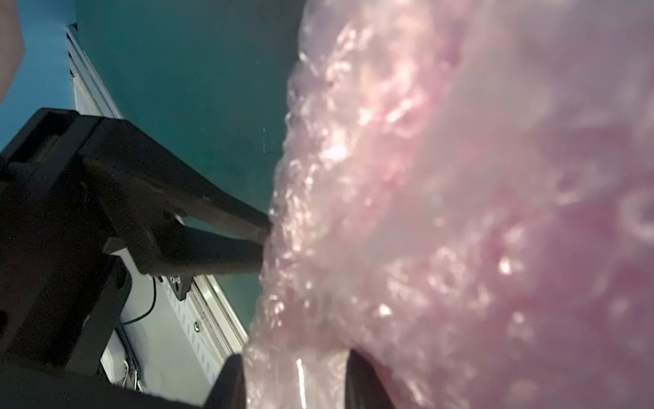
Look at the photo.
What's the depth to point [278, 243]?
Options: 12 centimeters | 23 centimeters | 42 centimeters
12 centimeters
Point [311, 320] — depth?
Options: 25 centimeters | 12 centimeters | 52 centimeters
12 centimeters
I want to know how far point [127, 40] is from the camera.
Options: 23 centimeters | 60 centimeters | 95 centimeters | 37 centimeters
37 centimeters
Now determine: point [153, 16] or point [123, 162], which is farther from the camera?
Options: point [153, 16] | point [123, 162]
point [153, 16]
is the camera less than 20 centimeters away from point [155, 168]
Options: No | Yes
Yes
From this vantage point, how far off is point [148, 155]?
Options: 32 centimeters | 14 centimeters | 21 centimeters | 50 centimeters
14 centimeters
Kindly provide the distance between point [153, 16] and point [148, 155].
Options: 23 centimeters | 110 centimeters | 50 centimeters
23 centimeters
